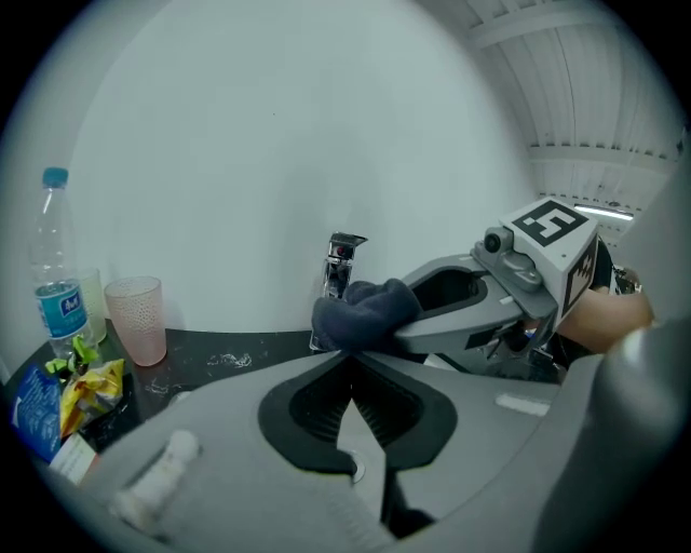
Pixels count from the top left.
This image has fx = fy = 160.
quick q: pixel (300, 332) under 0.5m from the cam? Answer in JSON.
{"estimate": true}
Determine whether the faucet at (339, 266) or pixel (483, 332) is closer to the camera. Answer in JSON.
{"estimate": "pixel (483, 332)"}
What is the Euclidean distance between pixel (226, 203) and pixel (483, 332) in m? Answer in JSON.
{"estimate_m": 0.332}
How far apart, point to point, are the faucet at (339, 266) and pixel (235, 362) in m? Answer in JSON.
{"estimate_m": 0.196}
